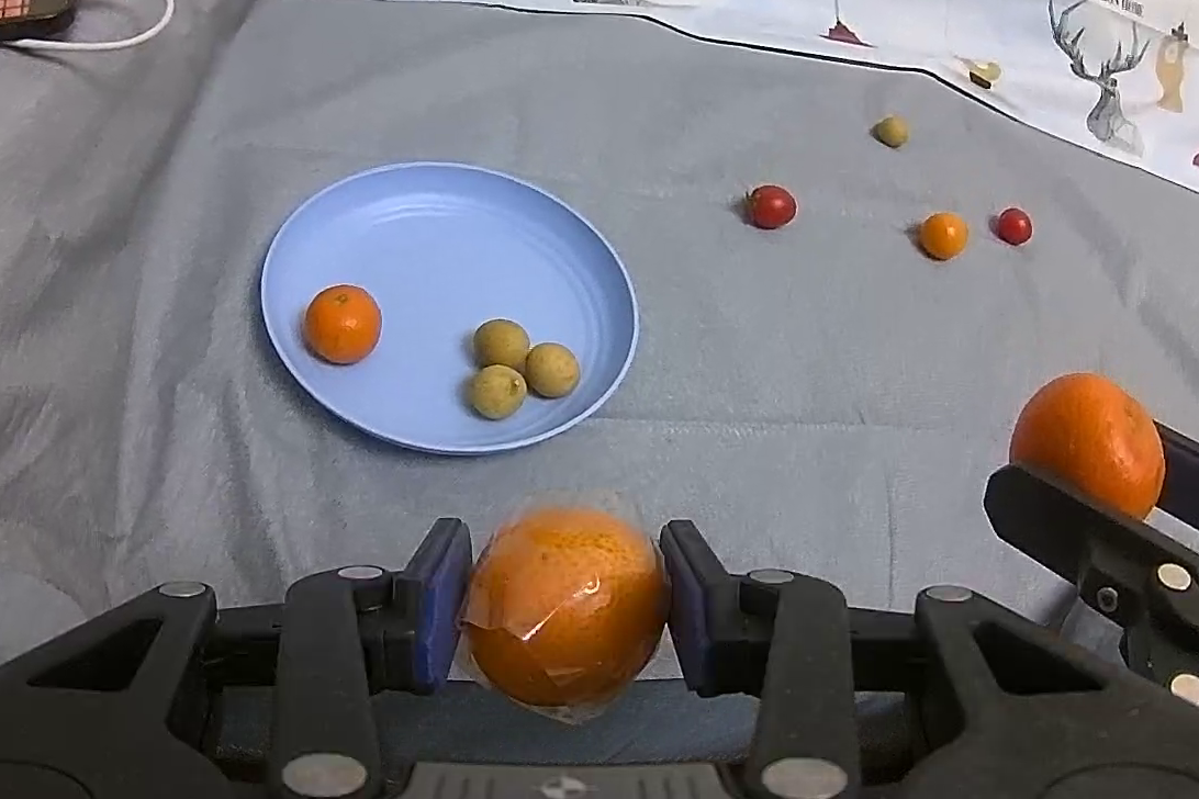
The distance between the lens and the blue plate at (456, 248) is 46 cm.
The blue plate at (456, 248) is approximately 20 cm in width.
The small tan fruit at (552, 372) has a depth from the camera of 40 cm.
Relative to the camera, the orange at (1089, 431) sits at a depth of 14 cm.
